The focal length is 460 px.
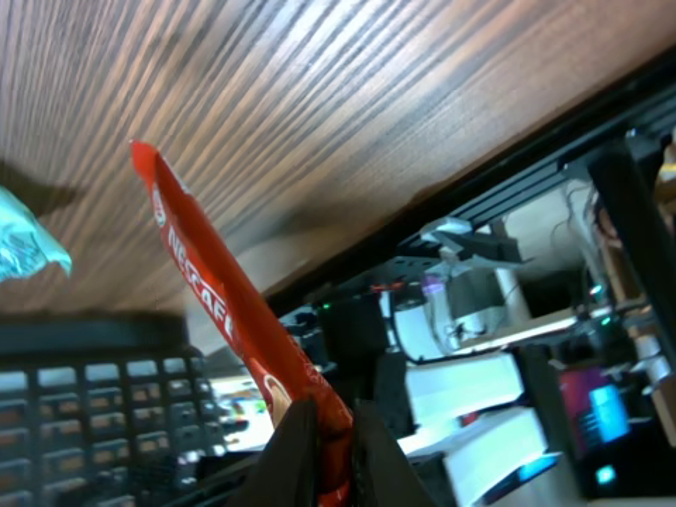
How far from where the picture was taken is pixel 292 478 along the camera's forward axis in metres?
0.06

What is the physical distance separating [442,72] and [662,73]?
125mm

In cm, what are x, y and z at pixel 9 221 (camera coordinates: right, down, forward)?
(-14.7, -1.4, 20.2)

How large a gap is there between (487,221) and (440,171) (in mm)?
74

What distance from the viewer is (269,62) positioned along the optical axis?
0.17 metres

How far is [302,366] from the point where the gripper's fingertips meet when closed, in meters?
0.01

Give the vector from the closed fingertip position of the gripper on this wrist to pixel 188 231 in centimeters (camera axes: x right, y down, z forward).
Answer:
(-4.0, -4.0, 2.8)

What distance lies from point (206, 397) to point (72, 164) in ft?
1.02

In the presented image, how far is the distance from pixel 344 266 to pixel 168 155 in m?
0.21

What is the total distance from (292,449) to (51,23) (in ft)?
0.49

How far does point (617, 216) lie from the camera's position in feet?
0.87

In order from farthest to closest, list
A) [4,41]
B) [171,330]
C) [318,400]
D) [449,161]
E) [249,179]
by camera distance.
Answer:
[171,330]
[449,161]
[249,179]
[4,41]
[318,400]

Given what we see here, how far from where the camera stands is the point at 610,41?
8.22 inches

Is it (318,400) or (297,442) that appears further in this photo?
(318,400)

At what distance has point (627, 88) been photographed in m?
0.24

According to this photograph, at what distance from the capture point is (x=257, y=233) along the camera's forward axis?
32.6 centimetres

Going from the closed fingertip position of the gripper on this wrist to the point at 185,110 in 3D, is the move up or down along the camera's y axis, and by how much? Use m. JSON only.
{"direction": "up", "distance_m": 0.094}

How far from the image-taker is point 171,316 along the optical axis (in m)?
0.47

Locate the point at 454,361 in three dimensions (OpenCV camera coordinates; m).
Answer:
(0.120, 0.111, 0.470)

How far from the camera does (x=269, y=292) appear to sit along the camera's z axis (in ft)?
1.52

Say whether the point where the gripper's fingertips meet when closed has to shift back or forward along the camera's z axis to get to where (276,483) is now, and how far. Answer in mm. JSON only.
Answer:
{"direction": "back", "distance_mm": 35}

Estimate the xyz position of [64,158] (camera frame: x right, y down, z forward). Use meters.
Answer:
(-0.122, -0.042, 0.201)

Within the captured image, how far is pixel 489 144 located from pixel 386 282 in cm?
16.9

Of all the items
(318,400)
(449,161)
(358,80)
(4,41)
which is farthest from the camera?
(449,161)

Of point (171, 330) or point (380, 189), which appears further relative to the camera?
point (171, 330)

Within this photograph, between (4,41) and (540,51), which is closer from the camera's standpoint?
(4,41)

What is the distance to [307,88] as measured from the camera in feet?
0.64
